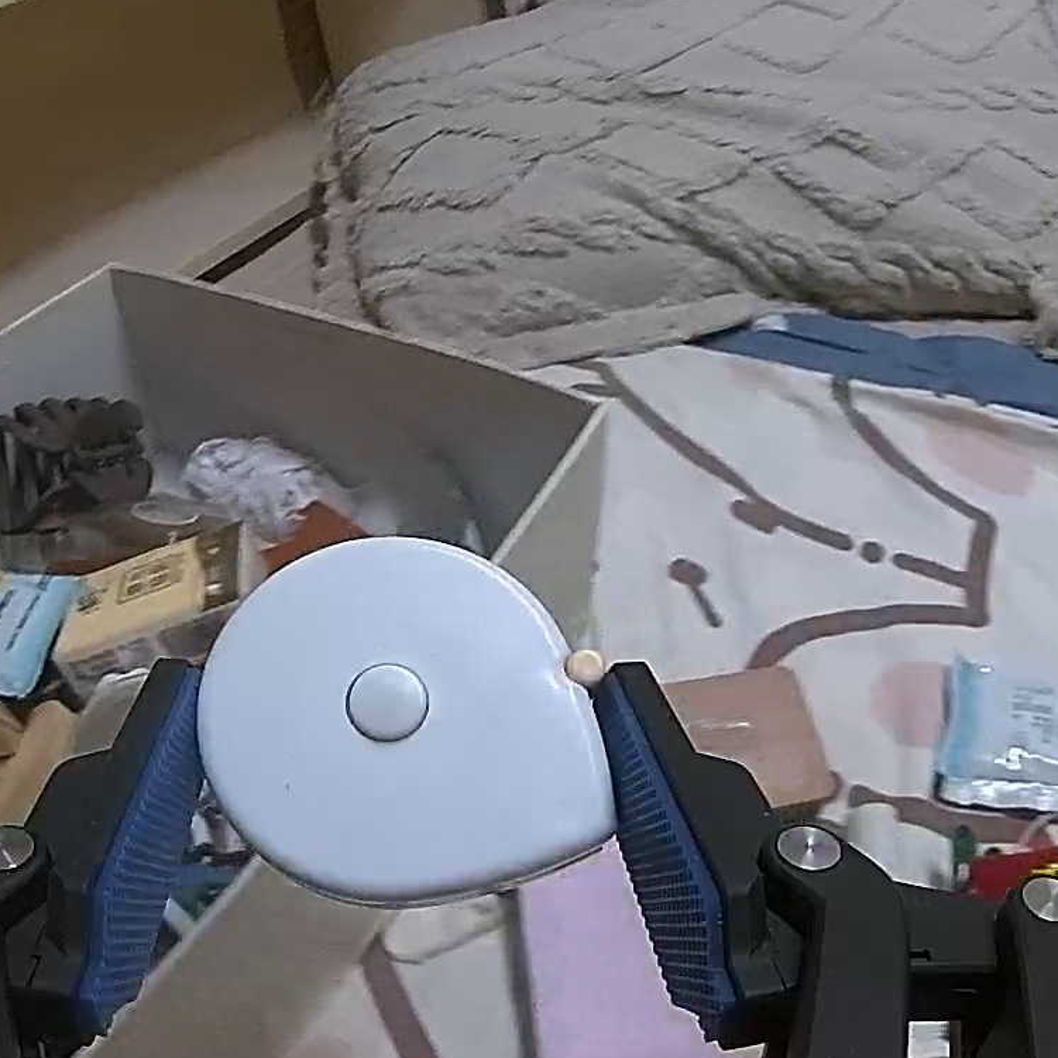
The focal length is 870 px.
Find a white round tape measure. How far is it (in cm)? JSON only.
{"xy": [397, 758], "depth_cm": 10.5}
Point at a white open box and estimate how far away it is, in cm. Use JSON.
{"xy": [370, 375], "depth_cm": 34.7}
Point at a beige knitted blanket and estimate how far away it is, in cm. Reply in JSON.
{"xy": [751, 150], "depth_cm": 52.7}
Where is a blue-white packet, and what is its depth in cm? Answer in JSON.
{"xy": [1048, 735], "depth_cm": 25.2}
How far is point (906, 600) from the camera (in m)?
0.335
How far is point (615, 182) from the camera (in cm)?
51.2
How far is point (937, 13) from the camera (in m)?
0.525
